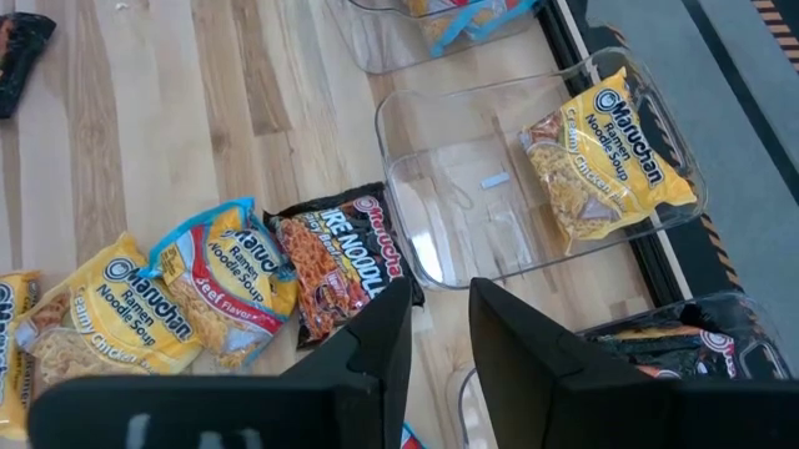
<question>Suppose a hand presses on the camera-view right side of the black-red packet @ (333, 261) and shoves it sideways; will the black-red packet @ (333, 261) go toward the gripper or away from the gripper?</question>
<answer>Away from the gripper</answer>
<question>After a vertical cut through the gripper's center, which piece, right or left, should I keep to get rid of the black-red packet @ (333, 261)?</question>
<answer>Right</answer>
